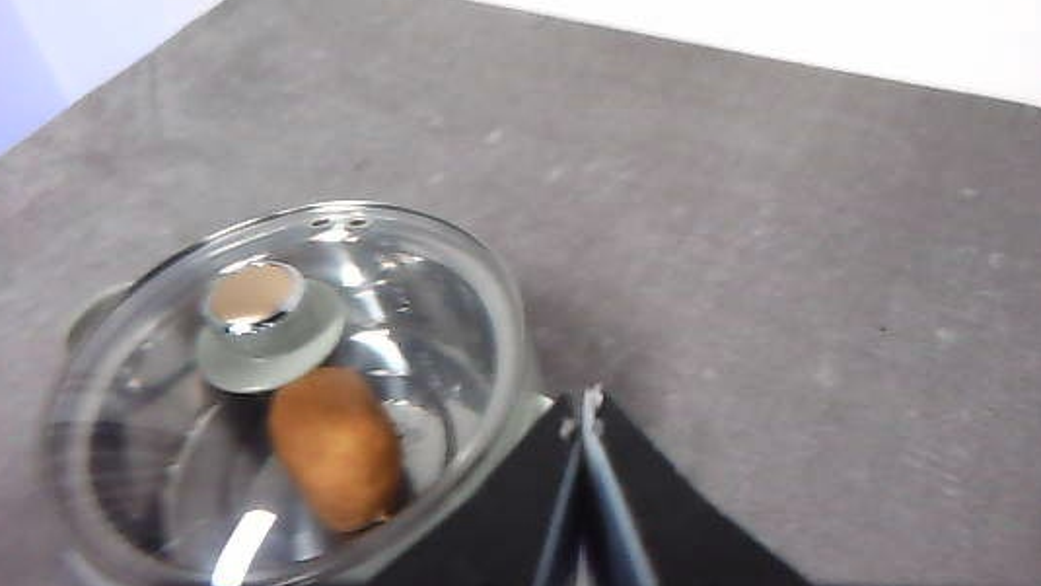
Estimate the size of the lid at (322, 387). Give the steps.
Physical size ≈ 23.5 cm
Edge pixels: (49, 456), (523, 338)
Size in pixels = √((523 - 49)² + (456 - 338)²) = 488 px
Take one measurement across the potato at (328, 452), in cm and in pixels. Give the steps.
Physical size ≈ 5.5 cm
Edge pixels: (290, 472), (389, 423)
Size in pixels = √((389 - 290)² + (472 - 423)²) = 110 px
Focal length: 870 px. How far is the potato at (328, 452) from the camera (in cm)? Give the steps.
Distance = focal length · physical size / size in pixels = 870 · 5.5 / 110 = 43.5 cm
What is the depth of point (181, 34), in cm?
96.6
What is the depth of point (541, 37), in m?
0.897
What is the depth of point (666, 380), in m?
0.584
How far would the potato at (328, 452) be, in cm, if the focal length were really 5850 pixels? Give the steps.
Distance = focal length · physical size / size in pixels = 5850 · 5.5 / 110 = 292.5 cm
